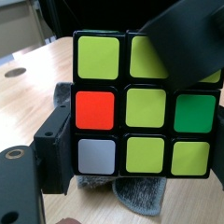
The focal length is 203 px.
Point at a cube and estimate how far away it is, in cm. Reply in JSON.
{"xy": [146, 107], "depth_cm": 8.0}
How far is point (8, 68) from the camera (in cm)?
49.3
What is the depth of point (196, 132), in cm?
8.2
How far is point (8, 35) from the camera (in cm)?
159.1
